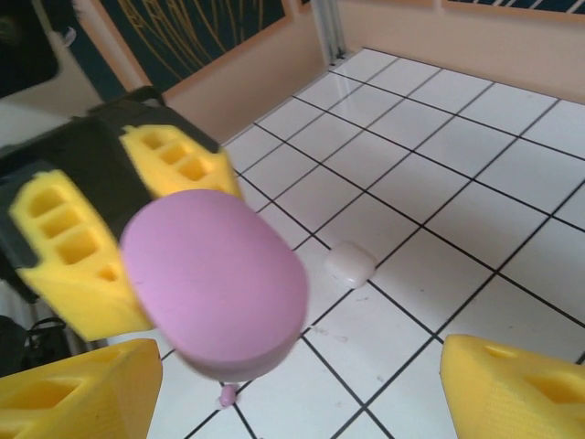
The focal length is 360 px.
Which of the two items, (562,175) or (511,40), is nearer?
(562,175)

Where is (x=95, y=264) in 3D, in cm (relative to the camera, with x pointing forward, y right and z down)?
(10.4, -5.7, 1.2)

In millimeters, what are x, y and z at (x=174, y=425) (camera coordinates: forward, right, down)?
(382, -126, 216)

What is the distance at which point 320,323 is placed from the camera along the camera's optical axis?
0.409 metres

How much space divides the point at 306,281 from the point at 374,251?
366 mm

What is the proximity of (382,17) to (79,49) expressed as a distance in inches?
21.05

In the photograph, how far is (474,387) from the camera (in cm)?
7.7

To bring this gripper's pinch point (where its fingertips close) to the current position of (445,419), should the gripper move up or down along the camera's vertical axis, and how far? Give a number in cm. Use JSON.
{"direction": "down", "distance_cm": 13.9}

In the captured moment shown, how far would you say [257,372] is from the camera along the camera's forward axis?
0.089 metres

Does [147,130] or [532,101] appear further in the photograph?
[532,101]

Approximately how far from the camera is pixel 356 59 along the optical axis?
2.468 feet

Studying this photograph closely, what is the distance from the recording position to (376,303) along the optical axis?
0.405 meters

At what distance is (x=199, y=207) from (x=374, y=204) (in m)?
0.414

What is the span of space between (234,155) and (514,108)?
0.457 metres

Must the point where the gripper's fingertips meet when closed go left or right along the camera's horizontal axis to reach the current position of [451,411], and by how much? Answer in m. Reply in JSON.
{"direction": "right", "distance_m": 0.037}

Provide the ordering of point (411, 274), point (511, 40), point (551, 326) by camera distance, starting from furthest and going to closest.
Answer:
point (511, 40) → point (411, 274) → point (551, 326)

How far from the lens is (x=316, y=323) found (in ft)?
1.345

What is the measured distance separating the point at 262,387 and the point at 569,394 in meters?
0.353

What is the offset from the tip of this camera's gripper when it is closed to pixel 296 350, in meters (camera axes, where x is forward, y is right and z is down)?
(0.303, 0.003, 0.106)

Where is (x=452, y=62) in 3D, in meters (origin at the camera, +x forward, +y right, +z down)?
(0.628, 0.282, -0.282)

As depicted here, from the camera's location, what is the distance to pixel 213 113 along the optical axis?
73.4 centimetres

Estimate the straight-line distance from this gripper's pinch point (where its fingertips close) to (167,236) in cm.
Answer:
4.7

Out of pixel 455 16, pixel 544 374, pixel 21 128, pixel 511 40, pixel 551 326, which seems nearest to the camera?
pixel 544 374

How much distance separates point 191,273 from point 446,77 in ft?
2.195

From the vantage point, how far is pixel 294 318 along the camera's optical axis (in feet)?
0.290

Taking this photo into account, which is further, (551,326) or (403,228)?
(403,228)

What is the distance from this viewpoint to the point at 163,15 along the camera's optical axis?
599mm
